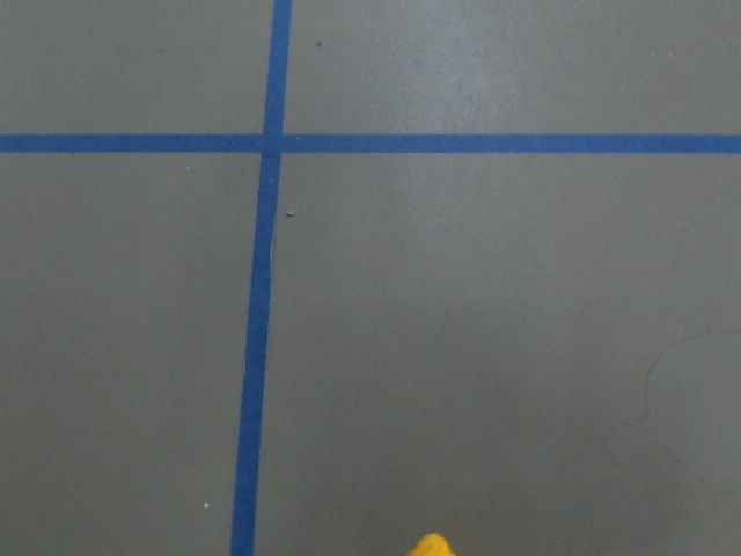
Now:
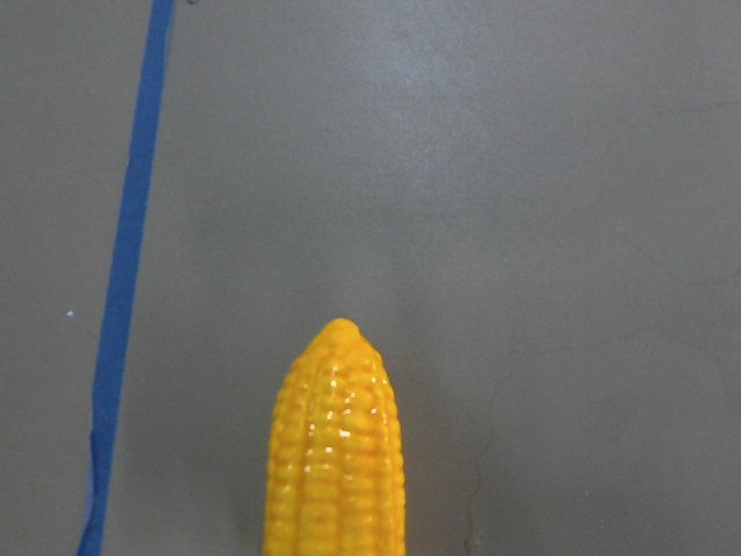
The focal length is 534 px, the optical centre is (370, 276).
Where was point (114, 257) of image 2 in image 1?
[238, 456]
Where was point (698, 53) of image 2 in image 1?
[737, 271]
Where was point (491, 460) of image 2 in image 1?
out of view
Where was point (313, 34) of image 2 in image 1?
[396, 248]
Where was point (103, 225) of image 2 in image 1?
[228, 427]
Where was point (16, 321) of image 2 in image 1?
[163, 510]
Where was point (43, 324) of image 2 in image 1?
[184, 514]
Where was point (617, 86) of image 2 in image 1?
[663, 303]
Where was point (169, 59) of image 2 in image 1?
[274, 272]
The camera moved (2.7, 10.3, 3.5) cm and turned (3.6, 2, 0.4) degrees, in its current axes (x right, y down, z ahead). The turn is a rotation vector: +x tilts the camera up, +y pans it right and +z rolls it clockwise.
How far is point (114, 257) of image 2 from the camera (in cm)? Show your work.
Same point in image 1: (238, 456)
Lens distortion: small
Without the rotation = (238, 456) rotated by (-3.6, -2, -0.4) degrees = (216, 497)
Disparity in y = 497 - 257 = 240 px
Pixels from centre = 497 - 276 = 221 px
Depth = (focal length · move down - pixels from centre · move ahead) / disparity = (534 · 10.3 - 221 · 3.5) / 240 = (5500.2 - 773.5) / 240 = 4726.7 / 240 = 19.7 cm
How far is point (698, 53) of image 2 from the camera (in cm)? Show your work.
Same point in image 1: (737, 271)
Lens distortion: small
Without the rotation = (737, 271) rotated by (-3.6, -2, -0.4) degrees = (711, 302)
Disparity in y = 302 - 53 = 249 px
Pixels from centre = 302 - 276 = 26 px
Depth = (focal length · move down - pixels from centre · move ahead) / disparity = (534 · 10.3 - 26 · 3.5) / 249 = (5500.2 - 91) / 249 = 5409.2 / 249 = 21.7 cm
